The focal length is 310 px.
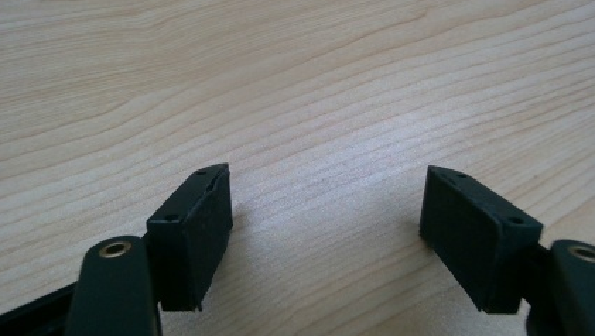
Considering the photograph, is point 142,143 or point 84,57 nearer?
point 142,143

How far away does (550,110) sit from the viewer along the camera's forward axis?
0.432 ft

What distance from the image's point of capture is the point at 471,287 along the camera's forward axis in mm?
66

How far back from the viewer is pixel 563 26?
0.527 feet

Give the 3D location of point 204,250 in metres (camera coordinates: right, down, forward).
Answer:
(-0.023, 0.020, 0.075)

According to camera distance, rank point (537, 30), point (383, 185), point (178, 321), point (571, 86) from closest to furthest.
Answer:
point (178, 321), point (383, 185), point (571, 86), point (537, 30)

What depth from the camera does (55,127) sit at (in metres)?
0.126

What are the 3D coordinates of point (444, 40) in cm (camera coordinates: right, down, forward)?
(7.5, -6.5, 15.5)

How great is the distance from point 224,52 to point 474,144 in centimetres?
12.0

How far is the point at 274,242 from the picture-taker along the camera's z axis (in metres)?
0.102

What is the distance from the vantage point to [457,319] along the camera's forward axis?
91 mm

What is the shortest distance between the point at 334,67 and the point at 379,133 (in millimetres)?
42

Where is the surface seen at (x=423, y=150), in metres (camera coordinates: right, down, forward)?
(0.050, -0.007, 0.121)

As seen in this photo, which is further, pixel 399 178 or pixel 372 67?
pixel 372 67

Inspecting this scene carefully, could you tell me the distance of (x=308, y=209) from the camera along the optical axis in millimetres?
108

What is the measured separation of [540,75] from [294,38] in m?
0.118

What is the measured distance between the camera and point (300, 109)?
0.131 meters

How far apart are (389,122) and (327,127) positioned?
26mm

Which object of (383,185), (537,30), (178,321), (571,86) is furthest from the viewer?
(537,30)

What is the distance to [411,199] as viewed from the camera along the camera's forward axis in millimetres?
110

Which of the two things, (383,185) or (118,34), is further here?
(118,34)

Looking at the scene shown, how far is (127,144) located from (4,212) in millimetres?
46

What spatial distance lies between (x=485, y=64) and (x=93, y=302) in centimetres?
17.2
